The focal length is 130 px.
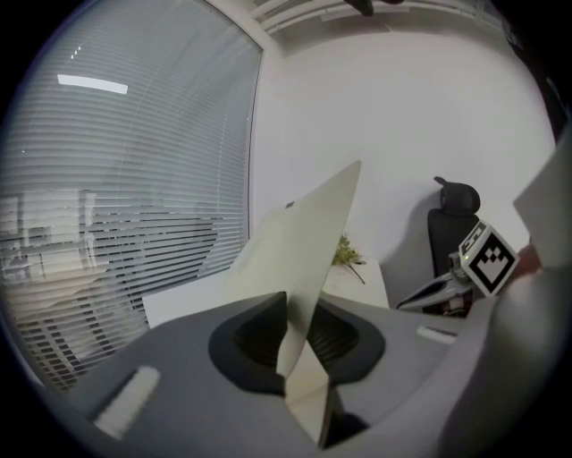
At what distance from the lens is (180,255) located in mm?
405

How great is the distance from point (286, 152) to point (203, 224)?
2.265 feet

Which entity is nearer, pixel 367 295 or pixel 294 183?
pixel 367 295

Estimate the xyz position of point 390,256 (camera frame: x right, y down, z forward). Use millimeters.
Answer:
(529, 150, 592)

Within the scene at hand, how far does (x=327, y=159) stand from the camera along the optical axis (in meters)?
0.715

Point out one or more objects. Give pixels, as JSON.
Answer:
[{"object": "lid", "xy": [308, 238]}]

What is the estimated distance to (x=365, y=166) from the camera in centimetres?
62.0

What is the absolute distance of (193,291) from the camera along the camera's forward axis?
352 millimetres

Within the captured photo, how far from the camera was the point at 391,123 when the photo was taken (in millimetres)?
515

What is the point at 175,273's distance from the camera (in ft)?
1.258

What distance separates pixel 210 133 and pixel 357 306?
0.711 meters

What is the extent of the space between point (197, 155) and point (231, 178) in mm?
185

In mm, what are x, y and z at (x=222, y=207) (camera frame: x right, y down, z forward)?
(-291, -86, 555)

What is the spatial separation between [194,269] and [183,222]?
186mm

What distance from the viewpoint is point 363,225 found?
0.654m

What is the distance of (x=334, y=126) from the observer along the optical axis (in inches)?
26.37

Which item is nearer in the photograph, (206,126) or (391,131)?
(206,126)

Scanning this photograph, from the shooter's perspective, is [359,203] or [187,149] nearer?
[187,149]
